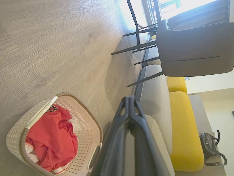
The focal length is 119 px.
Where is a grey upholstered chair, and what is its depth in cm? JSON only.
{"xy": [196, 49], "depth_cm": 87.3}
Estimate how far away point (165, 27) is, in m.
1.063
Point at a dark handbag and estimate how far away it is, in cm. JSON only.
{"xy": [211, 149], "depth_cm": 163.0}
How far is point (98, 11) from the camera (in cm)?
100.5
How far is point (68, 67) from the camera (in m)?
0.617
